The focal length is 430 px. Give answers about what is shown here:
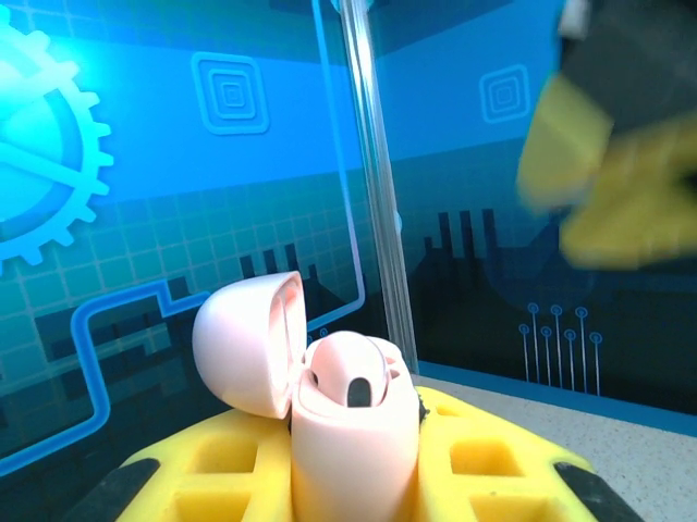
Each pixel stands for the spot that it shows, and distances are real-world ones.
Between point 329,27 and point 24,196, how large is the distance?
56.2 cm

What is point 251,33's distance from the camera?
0.649m

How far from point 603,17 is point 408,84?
0.651 m

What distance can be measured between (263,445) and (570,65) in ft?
0.518

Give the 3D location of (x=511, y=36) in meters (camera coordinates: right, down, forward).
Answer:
(0.240, -0.331, 0.619)

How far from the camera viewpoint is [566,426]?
0.583 m

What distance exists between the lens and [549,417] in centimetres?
61.2

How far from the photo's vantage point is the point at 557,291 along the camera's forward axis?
2.177 ft

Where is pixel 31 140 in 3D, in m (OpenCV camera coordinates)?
(-0.345, -0.130, 0.456)

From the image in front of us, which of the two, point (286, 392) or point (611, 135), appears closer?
point (286, 392)

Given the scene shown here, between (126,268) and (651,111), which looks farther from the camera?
(126,268)

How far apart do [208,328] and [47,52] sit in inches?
22.13

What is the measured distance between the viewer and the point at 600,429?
22.30 inches

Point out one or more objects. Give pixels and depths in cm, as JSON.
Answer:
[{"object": "lid", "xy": [245, 343], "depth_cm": 6.4}]

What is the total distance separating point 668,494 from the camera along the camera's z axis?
0.448 meters

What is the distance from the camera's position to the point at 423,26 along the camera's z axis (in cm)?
71.0

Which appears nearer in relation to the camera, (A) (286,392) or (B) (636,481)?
(A) (286,392)

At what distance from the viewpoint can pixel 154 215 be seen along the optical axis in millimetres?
548
